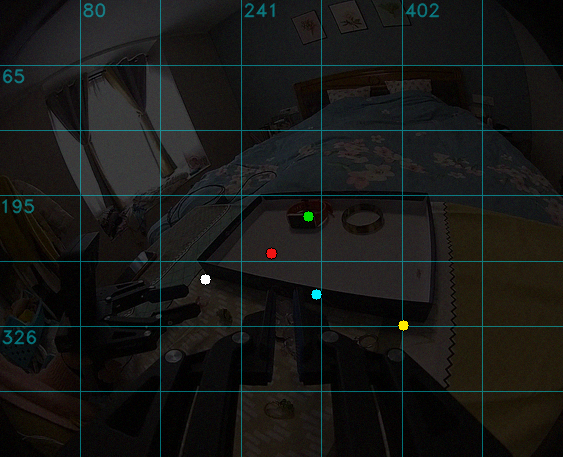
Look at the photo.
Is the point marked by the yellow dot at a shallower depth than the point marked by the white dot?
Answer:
yes
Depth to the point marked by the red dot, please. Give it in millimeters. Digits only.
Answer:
310
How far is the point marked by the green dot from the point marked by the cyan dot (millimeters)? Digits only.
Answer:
138
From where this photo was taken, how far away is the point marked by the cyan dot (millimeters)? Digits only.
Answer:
204
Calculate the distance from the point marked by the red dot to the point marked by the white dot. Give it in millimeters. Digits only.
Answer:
108
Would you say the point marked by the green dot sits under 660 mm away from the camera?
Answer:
yes
